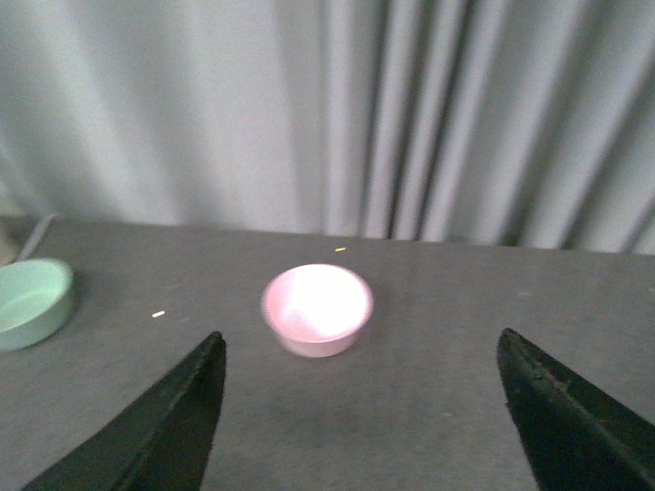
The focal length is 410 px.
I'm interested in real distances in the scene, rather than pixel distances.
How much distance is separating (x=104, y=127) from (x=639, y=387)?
2.388ft

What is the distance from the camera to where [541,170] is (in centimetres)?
56.0

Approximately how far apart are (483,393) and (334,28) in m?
0.423

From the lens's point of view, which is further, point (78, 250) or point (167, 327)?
point (78, 250)

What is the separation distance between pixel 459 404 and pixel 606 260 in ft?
1.197

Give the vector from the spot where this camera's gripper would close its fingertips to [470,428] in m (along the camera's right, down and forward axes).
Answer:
(0.131, 0.151, 0.293)

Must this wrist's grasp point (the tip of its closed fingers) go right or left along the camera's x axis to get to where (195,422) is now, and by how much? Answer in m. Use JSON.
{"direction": "left", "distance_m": 0.034}

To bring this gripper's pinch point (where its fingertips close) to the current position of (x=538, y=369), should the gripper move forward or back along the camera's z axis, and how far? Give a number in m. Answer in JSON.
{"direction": "back", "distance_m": 0.019}

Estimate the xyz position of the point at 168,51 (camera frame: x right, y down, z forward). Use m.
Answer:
(-0.196, -0.244, 0.497)

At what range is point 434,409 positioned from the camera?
40.9 cm

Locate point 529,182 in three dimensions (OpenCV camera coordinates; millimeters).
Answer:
(285, -96, 573)

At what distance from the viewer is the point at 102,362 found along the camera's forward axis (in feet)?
1.492

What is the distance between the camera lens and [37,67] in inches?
20.67

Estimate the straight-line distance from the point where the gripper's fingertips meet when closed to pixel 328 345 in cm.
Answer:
33.5

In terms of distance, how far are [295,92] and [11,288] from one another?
443 millimetres

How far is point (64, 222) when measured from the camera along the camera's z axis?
67.8 cm

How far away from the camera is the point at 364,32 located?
447 millimetres

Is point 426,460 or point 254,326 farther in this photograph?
point 254,326

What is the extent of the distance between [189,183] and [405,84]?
1.151 ft

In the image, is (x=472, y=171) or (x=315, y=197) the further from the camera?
(x=315, y=197)

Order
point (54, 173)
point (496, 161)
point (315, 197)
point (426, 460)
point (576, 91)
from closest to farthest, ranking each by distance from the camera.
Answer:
point (426, 460) < point (576, 91) < point (496, 161) < point (315, 197) < point (54, 173)

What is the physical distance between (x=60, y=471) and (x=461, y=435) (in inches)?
15.60

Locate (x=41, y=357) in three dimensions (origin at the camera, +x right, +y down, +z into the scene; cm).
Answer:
(-32.7, 12.3, 46.1)

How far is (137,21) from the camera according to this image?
477mm

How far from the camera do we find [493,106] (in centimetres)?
49.2

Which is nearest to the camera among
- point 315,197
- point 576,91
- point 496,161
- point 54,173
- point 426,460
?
point 426,460

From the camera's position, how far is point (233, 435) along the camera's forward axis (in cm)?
38.9
